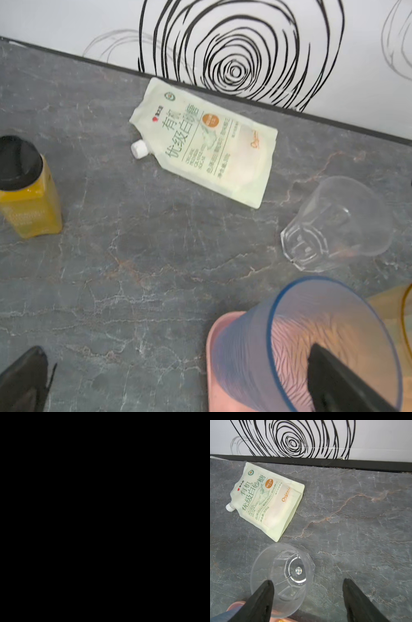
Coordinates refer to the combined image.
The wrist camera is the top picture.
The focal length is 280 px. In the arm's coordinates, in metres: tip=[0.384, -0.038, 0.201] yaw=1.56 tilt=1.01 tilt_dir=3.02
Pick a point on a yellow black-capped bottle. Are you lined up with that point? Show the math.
Yellow black-capped bottle: at (20, 186)
Going straight down, the gripper lands at: (136, 371)
Error right in the picture ≈ -0.107 m
Error up in the picture ≈ 0.118 m
Picture right, in the arm's axes = (cos(yaw), sin(yaw)) = (cos(1.56), sin(1.56)) = (0.011, 1.000)
Picture up, in the arm's axes = (-sin(yaw), cos(yaw)) = (-1.000, 0.011)
Move = error right × picture right + error up × picture up = -0.107 × (0.011, 1.000) + 0.118 × (-1.000, 0.011) = (-0.119, -0.106) m
New position = tip + move = (0.384, -0.038) + (-0.119, -0.106) = (0.265, -0.144) m
Length of the move = √((-0.119)² + (-0.106)²) = 0.159 m
Lined up (within 0.02 m)? 0.159 ≥ 0.02, so no
